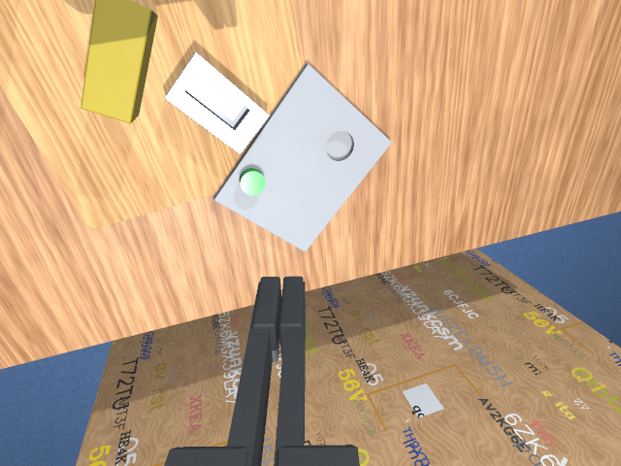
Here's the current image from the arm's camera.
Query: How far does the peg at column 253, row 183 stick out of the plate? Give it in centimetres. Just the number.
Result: 1.0
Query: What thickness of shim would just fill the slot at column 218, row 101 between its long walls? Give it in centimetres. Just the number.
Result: 2.1
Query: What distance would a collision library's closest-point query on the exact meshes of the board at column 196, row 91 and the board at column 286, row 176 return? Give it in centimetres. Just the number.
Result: 0.4
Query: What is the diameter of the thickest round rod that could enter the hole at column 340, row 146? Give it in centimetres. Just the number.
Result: 2.9
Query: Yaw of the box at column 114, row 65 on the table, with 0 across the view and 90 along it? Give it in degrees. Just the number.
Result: 68
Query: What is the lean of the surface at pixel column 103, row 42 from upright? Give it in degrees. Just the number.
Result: 90
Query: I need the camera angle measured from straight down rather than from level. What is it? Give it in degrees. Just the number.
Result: 32
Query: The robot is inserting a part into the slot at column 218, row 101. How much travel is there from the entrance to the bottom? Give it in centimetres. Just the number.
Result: 1.6
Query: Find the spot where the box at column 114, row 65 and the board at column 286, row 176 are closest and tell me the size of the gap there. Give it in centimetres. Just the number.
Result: 8.6
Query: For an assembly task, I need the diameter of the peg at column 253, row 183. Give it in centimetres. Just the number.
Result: 2.3
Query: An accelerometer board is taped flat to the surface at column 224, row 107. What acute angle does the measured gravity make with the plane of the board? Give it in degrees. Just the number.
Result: 90
